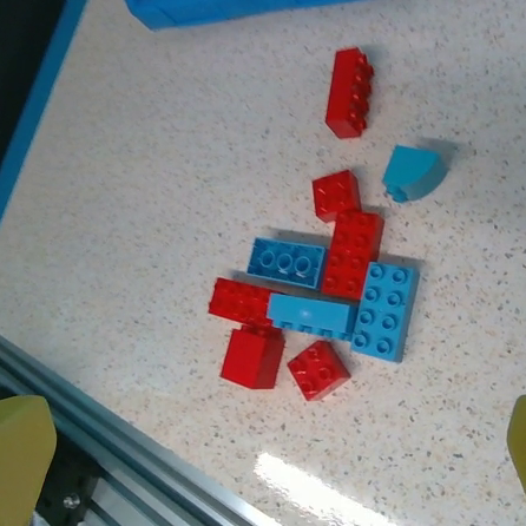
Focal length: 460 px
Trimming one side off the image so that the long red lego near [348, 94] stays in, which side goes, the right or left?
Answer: left
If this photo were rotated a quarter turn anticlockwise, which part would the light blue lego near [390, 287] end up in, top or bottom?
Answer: top
